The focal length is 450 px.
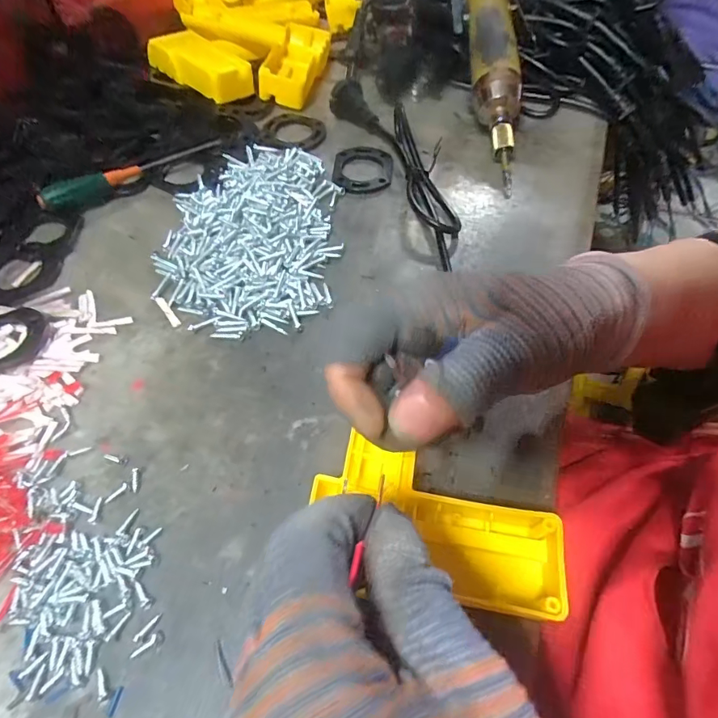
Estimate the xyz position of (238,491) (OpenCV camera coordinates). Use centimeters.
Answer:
(-6.5, 7.1, 24.2)

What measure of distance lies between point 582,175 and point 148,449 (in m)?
0.38

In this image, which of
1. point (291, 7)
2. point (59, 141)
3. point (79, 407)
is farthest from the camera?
point (291, 7)

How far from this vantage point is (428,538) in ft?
0.73

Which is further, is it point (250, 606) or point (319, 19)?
point (319, 19)

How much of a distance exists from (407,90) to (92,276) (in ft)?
1.07

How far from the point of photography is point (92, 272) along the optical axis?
1.076ft

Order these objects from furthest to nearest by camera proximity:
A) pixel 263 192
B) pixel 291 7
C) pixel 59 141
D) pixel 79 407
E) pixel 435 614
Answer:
pixel 291 7, pixel 59 141, pixel 263 192, pixel 79 407, pixel 435 614

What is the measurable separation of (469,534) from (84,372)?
247mm

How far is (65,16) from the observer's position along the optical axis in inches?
17.06

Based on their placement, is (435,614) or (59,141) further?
(59,141)

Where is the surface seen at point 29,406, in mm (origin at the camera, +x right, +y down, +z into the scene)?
(-195, 28, 268)

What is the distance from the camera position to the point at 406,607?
124 millimetres

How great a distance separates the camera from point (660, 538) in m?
0.26

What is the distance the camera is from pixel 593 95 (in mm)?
421

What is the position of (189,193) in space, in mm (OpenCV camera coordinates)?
(-137, -133, 365)

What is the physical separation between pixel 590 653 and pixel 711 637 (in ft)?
0.35

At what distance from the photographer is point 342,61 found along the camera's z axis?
457 millimetres

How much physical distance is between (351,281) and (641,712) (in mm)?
302

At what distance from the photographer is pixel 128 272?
1.072ft

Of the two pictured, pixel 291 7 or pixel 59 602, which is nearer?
pixel 59 602

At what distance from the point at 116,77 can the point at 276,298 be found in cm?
30.1

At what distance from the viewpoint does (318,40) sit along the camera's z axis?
1.539 feet
